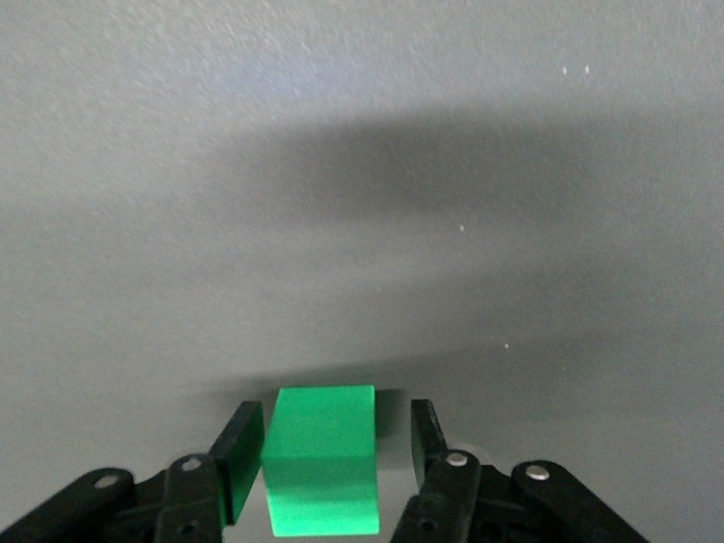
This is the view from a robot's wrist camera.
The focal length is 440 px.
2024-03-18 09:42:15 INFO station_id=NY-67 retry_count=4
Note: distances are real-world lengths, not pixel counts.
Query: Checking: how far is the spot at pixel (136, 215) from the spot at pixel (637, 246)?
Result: 16.0 cm
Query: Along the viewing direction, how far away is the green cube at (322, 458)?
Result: 12.7 cm
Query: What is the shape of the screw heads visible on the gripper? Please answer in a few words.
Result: They are round.
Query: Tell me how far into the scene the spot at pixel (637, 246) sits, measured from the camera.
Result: 14.0 cm
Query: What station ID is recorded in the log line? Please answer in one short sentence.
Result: The recorded station ID is NY-67.
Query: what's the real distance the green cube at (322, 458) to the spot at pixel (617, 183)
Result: 12.1 cm
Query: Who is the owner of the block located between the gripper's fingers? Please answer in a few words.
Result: The photo cannot tell.
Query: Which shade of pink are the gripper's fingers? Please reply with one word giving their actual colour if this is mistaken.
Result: Black
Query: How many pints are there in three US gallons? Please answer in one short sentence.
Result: There are 24 US pints in three US gallons.
